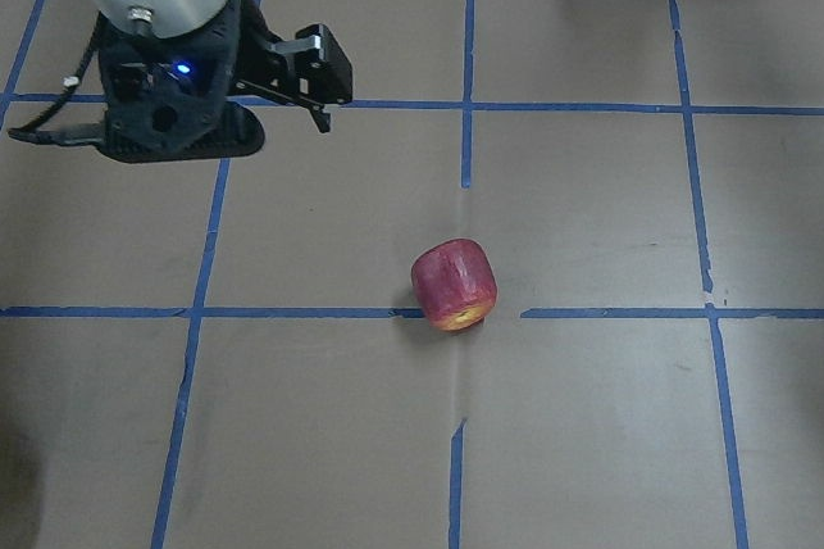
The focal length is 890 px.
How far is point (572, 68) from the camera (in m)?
1.001
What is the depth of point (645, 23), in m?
1.042
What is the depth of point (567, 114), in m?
0.974
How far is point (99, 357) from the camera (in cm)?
81.6
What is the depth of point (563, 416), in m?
0.807
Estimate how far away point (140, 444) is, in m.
0.778
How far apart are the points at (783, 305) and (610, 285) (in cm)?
17.0
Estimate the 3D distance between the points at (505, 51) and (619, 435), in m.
0.440
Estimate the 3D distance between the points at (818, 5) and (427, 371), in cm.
63.3
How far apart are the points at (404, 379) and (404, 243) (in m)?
0.137
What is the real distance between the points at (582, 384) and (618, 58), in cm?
37.8
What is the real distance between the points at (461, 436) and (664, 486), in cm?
18.3
